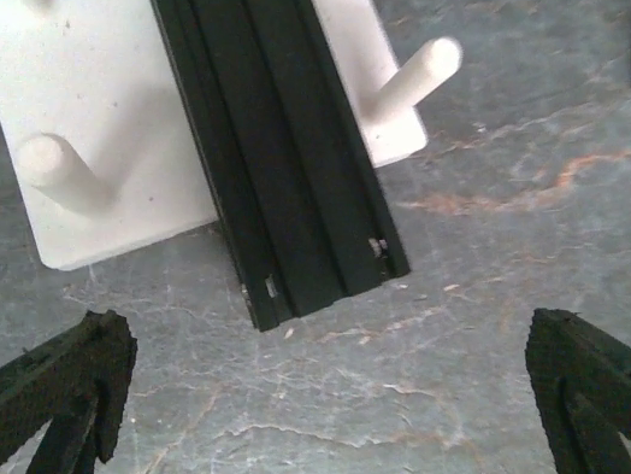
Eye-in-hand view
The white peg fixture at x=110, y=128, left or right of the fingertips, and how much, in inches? Left: 3.3 in.
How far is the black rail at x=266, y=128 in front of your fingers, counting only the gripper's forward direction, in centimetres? 9.5 cm.
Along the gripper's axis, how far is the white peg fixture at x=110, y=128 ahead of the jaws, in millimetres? 95 mm.
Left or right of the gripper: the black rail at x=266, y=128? Left.
